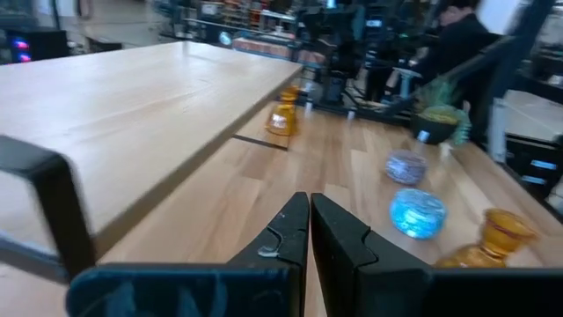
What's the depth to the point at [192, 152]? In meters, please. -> 0.158 meters
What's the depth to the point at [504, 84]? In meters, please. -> 0.630 meters
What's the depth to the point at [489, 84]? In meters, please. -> 0.644 meters
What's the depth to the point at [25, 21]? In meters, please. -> 2.784 meters
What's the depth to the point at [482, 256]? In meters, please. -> 0.251 meters
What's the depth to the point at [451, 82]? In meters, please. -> 0.629 meters
